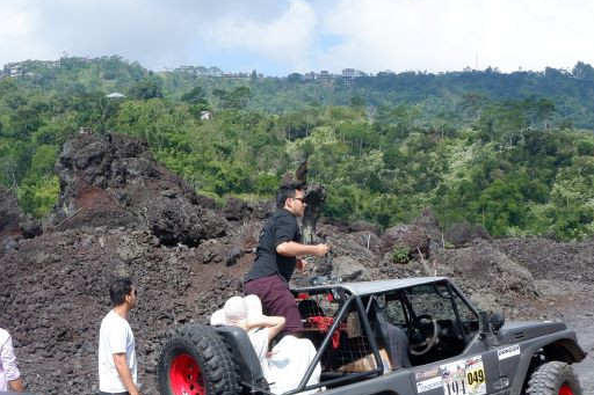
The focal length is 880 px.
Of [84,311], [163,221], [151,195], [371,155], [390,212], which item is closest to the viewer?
[84,311]

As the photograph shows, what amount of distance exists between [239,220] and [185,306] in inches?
254

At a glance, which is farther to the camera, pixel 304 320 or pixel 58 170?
pixel 58 170

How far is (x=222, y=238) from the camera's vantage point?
1995 centimetres

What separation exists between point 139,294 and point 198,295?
118 cm

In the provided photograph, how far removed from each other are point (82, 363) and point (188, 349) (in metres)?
8.55

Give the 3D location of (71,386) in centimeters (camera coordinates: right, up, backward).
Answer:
(-344, -287, -1293)

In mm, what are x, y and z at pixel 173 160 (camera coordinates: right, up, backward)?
(-7176, 2091, -50827)

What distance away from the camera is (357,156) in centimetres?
7022

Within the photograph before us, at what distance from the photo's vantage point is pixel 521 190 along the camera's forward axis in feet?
195

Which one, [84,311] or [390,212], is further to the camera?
[390,212]

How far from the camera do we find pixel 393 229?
92.1 feet

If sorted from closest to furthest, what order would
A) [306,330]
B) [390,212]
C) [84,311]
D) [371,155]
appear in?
[306,330]
[84,311]
[390,212]
[371,155]

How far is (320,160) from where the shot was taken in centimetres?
6802

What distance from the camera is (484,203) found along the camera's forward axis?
57.5m

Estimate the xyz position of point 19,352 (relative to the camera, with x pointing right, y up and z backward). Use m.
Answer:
(-4.78, -2.66, -14.60)

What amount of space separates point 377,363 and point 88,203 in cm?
1903

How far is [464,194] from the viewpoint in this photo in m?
60.4

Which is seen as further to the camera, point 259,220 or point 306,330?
point 259,220

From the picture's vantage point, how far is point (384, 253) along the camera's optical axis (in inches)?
967

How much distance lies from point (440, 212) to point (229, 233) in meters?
38.3

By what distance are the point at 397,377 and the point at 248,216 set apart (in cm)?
1644

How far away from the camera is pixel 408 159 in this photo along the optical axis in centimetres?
6892
